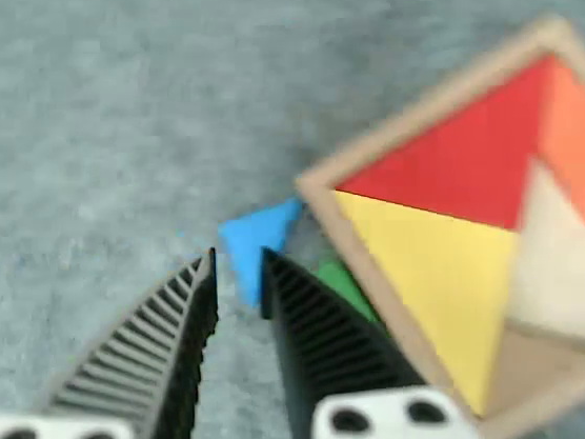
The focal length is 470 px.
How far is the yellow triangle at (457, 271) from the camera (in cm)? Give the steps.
Real span ≈ 4.8 cm
Edges: (406, 305), (515, 234)
Span in pixels = √((515 - 406)² + (305 - 234)²) = 130 px
Distance from the camera = focal length · real span / span in pixels = 470 · 4.8 / 130 = 17.4 cm
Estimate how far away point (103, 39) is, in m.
0.21
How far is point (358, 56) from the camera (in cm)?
19.8
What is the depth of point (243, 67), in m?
0.20
